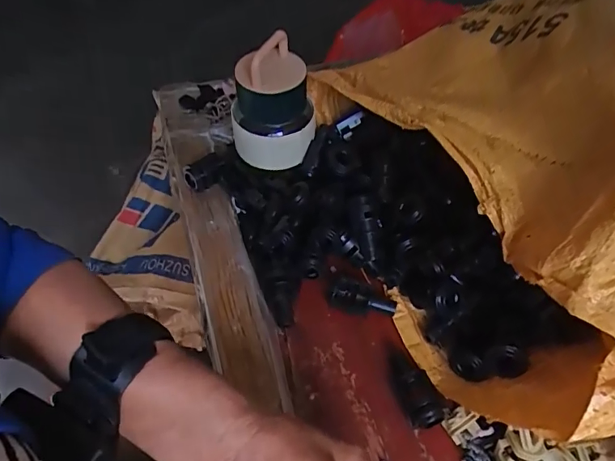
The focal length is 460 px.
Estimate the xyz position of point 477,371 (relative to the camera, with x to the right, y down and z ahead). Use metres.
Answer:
(0.120, 0.100, 0.325)

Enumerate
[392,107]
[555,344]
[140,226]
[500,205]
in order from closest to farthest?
[500,205] < [555,344] < [392,107] < [140,226]

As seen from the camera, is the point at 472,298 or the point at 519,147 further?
the point at 472,298

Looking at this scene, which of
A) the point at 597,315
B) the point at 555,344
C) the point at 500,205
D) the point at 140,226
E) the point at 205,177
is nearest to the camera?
the point at 597,315

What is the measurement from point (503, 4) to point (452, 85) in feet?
0.496

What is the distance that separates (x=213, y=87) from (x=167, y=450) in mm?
409

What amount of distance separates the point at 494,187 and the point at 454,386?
147mm

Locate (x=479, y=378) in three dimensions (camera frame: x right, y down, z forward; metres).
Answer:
(0.122, 0.105, 0.326)

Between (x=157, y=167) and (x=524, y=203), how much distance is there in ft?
3.102

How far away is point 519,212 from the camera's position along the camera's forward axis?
28.9cm

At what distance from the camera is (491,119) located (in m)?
0.360

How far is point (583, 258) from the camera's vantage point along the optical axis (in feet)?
0.740

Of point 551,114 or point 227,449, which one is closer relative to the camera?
point 227,449

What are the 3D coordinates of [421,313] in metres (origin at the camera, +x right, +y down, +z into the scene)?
(0.092, 0.067, 0.373)

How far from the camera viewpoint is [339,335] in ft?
1.200

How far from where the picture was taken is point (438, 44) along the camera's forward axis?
19.30 inches

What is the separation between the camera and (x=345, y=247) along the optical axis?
373mm

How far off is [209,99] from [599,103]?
1.252 ft

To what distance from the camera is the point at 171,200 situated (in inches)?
42.29

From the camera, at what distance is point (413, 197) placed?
1.199ft

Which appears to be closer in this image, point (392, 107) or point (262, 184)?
point (392, 107)

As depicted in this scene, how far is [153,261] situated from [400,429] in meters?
0.741

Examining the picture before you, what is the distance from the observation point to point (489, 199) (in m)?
0.291
